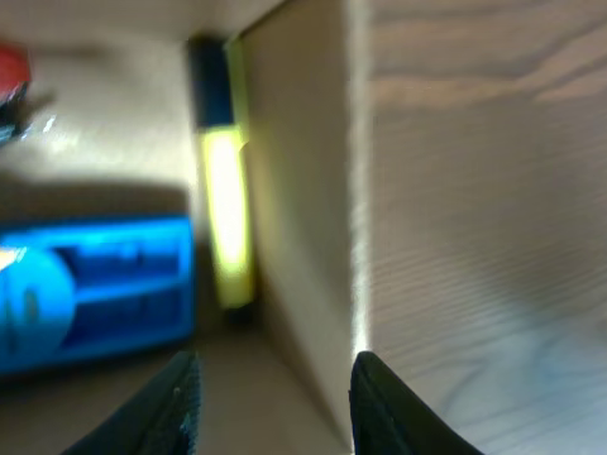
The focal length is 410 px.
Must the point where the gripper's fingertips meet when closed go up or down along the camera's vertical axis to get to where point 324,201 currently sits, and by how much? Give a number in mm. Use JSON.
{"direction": "up", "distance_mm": 41}

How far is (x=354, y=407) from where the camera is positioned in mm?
90

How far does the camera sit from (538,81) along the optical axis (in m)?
0.256

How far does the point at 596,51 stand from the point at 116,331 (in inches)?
12.59

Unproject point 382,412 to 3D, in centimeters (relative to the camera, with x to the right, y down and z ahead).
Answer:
(1.3, 3.0, 6.8)

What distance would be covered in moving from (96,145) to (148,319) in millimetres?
74

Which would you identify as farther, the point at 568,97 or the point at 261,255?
the point at 568,97

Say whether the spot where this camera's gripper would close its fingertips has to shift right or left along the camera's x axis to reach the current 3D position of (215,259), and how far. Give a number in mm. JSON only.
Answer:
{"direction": "left", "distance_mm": 30}

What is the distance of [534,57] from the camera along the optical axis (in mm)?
250

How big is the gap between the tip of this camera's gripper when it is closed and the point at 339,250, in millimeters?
37

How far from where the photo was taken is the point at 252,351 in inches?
7.01

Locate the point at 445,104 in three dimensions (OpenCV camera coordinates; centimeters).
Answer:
(7.7, -6.7, 23.1)

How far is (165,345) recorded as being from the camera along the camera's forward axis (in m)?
0.186

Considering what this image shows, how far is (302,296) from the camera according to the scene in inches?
5.51

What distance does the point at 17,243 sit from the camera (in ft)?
0.435

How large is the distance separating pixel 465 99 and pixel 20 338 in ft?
0.794

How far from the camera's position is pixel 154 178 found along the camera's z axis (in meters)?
0.172

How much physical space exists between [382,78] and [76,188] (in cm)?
15.3

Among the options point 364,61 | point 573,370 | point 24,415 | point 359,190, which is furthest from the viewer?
point 573,370

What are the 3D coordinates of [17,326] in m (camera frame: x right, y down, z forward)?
(-0.102, 0.035, 0.138)

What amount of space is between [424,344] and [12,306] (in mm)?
229

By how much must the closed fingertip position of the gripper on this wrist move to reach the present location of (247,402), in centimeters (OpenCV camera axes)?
(-1.2, 3.0, 5.2)

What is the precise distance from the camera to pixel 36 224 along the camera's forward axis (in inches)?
5.66

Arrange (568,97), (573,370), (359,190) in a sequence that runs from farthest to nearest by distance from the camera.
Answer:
(573,370)
(568,97)
(359,190)

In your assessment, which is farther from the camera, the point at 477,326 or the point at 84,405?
the point at 477,326

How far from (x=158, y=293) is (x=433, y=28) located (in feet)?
0.616

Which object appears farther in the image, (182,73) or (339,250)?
(182,73)
